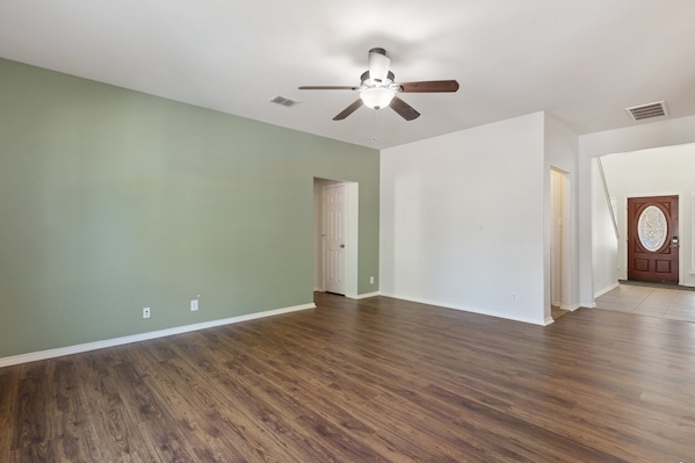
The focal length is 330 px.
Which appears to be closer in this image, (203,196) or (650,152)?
(203,196)

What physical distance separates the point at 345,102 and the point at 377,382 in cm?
309

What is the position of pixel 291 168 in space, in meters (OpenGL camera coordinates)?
(-0.86, 0.97, -5.12)

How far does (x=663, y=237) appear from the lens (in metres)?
7.74

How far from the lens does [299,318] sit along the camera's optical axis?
15.5 ft

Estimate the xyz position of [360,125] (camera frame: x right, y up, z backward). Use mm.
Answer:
(194, 1581, -4921)

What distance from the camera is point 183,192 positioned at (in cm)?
413

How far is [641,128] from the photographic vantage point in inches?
189

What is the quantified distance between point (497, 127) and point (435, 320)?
9.56 ft

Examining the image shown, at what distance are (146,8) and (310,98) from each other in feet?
5.92

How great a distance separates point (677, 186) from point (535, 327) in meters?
6.58

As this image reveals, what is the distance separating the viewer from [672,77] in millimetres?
3228

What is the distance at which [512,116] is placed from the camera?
4.46m

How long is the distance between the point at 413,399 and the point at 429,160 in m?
4.12

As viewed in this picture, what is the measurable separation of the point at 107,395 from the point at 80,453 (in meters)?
0.72

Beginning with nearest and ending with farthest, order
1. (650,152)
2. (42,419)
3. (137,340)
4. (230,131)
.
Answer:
(42,419) < (137,340) < (230,131) < (650,152)

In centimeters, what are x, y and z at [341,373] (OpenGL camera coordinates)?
(-5, -125, -293)

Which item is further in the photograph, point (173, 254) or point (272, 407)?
point (173, 254)

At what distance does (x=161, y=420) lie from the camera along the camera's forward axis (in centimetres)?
224

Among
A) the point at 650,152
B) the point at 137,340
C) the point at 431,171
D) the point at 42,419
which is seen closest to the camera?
the point at 42,419

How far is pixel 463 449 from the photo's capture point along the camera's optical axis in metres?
1.90

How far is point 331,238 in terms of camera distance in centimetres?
659
